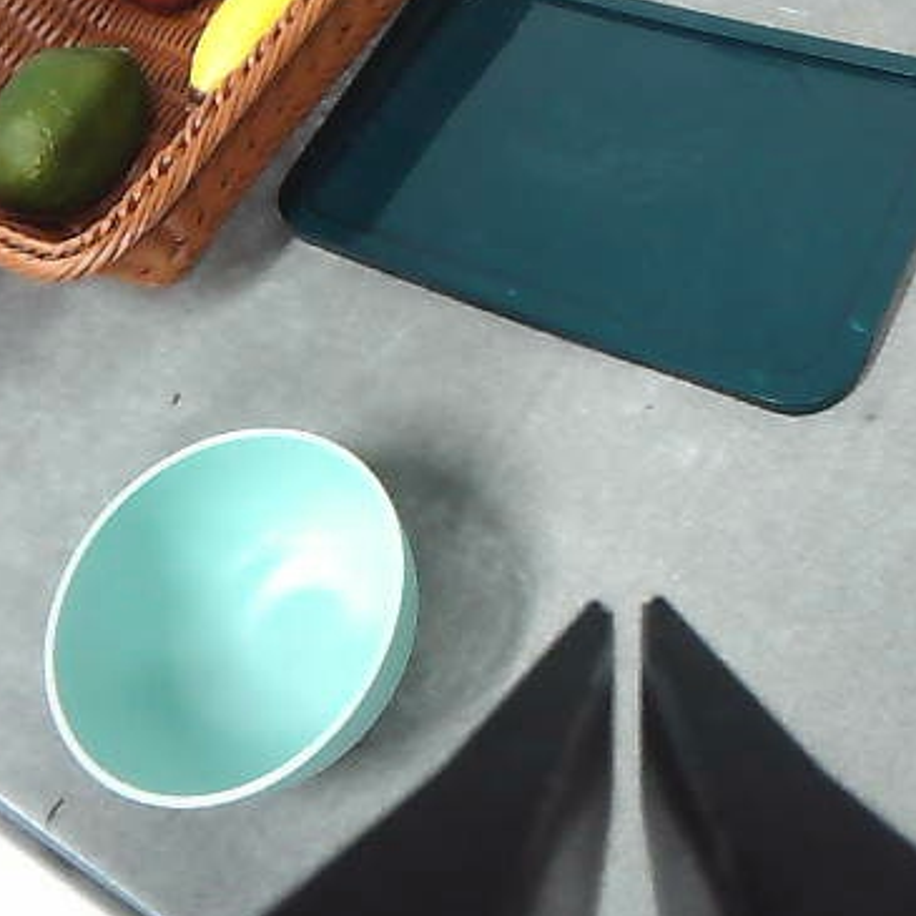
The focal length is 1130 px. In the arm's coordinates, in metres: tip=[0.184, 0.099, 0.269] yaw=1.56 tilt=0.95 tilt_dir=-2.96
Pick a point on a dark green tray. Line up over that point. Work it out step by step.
Dark green tray: at (643, 184)
Spot straight below the gripper: (838, 912)
Gap right in the picture ≈ -0.053 m
Gap up in the picture ≈ 0.267 m
Picture right, in the arm's axes = (cos(yaw), sin(yaw)) = (cos(1.56), sin(1.56)) = (0.011, 1.000)
Picture up, in the arm's axes = (-sin(yaw), cos(yaw)) = (-1.000, 0.011)
Move = gap right · picture right + gap up · picture up = -0.053 · (0.011, 1.000) + 0.267 · (-1.000, 0.011) = (-0.268, -0.050) m
New position = tip + move = (0.184, 0.099) + (-0.268, -0.050) = (-0.084, 0.049) m
Distance to move = √((-0.268)² + (-0.050)²) = 0.273 m
Lined up to begin with (within 0.02 m)? 0.273 ≥ 0.02, so no
